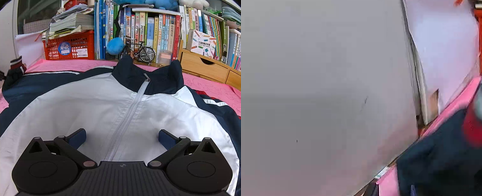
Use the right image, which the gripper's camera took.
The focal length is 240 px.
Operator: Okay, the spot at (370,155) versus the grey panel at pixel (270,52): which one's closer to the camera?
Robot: the grey panel at pixel (270,52)
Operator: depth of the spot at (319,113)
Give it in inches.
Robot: 7.1 inches
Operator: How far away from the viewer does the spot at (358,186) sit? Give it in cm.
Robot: 21.8 centimeters
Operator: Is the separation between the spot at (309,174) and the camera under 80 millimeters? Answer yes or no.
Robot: no
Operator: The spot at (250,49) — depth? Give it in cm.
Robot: 14.0 centimeters
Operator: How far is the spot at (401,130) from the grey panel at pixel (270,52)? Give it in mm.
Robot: 162 millimeters
